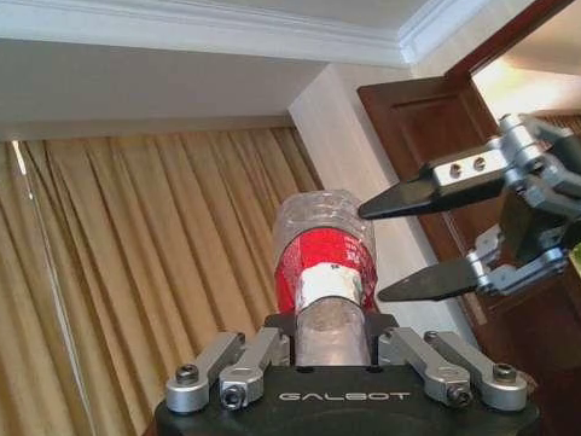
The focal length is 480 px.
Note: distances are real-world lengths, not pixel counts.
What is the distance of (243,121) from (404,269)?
1391 mm

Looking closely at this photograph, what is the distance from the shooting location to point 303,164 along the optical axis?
3.21m

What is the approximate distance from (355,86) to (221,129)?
92.3cm

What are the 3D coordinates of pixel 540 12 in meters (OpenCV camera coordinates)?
(1.228, -1.009, 2.273)

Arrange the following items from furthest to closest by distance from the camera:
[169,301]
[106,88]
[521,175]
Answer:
[169,301], [106,88], [521,175]

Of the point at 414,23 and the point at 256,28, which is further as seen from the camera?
the point at 414,23

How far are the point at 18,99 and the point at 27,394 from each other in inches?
45.16

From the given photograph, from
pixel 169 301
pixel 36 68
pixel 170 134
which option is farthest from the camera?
pixel 170 134

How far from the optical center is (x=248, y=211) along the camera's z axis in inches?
111.71

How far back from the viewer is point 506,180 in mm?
207

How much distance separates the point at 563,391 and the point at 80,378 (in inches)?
70.67

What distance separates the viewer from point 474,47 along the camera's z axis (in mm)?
2582

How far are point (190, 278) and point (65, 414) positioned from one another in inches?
32.81

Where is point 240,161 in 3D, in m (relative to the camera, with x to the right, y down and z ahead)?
(-0.306, -0.355, 2.976)

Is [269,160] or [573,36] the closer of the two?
[573,36]

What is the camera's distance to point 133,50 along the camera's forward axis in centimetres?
183.8

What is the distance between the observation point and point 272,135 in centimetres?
319.9

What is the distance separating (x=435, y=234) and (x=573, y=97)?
107.7 centimetres

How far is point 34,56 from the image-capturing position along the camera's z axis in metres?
1.68

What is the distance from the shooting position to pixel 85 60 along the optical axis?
1.80m

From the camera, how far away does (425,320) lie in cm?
219.8

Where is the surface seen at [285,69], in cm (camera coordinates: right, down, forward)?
(-2.2, -74.4, 237.2)

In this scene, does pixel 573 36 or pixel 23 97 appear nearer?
pixel 23 97
